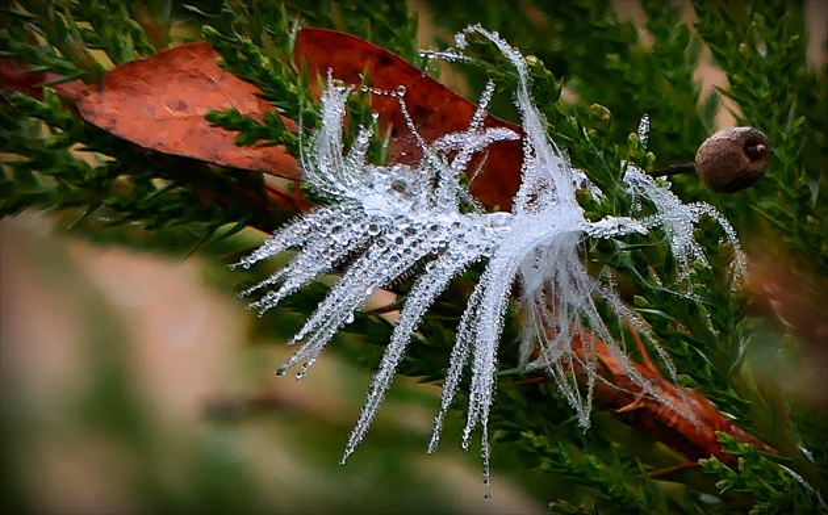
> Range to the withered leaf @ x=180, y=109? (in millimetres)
152 millimeters.
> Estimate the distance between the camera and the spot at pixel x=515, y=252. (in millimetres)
139 millimeters.
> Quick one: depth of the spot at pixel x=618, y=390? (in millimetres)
158 millimeters.
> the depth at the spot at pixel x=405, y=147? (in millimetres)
151 millimeters.
